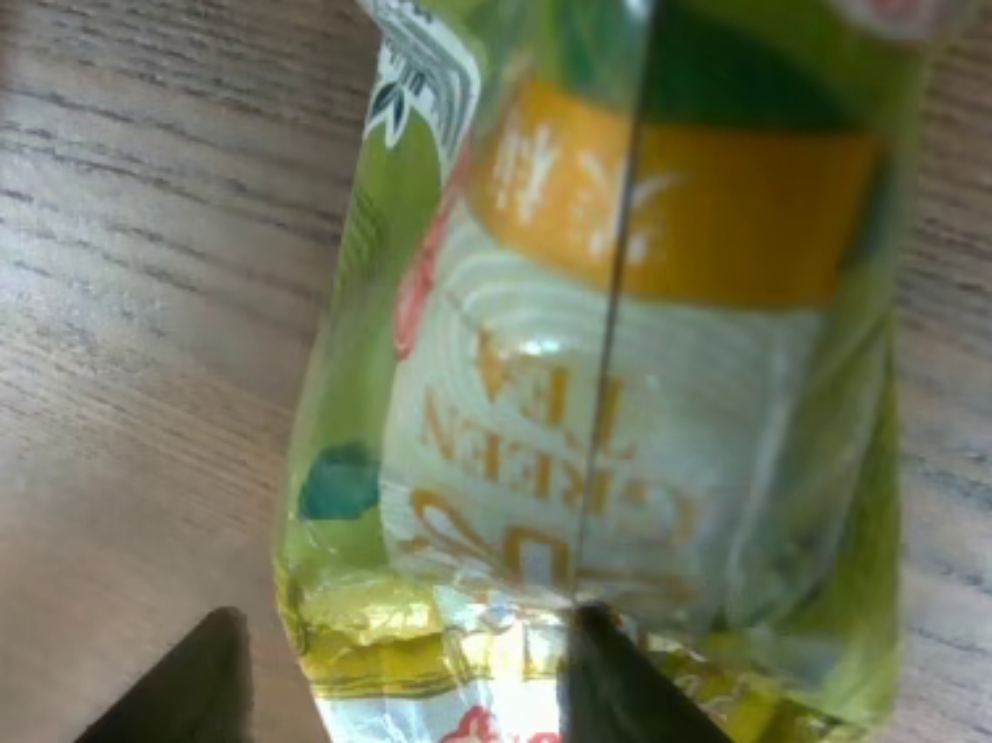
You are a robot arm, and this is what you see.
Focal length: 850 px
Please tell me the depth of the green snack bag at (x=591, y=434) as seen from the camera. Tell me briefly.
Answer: Roughly 7.4 cm.
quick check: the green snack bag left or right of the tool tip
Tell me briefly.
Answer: right
